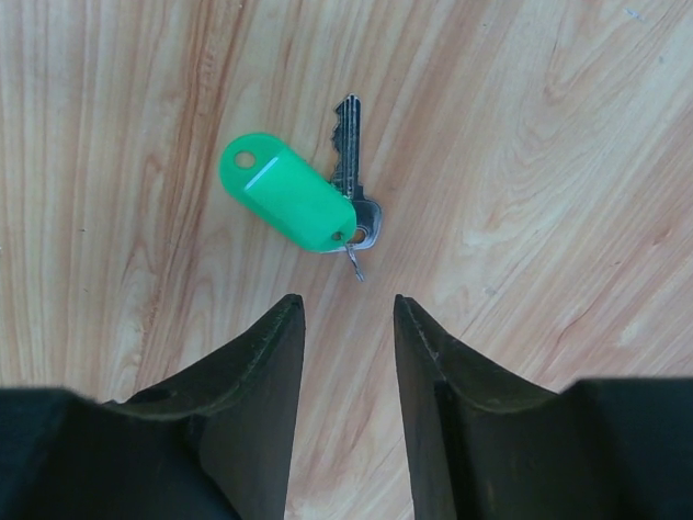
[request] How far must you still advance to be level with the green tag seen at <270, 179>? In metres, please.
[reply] 0.023 metres
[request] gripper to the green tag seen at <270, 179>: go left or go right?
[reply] left
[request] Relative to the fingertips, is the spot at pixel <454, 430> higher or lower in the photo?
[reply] lower
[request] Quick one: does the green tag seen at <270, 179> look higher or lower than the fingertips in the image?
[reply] higher
